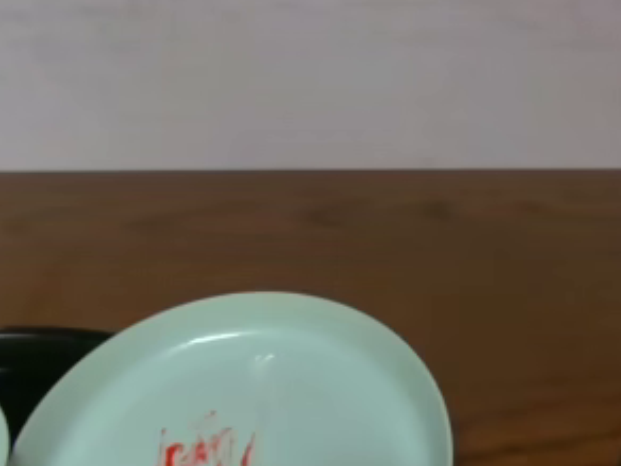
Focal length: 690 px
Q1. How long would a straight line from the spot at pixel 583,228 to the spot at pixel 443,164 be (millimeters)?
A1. 141 mm or so.

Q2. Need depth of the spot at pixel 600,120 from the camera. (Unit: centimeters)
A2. 61 cm.

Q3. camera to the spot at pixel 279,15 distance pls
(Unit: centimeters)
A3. Looks like 56 cm.

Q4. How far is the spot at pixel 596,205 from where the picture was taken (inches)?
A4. The spot at pixel 596,205 sits about 22 in away.

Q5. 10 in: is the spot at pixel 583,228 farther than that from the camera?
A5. yes

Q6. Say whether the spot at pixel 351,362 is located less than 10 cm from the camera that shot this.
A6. no

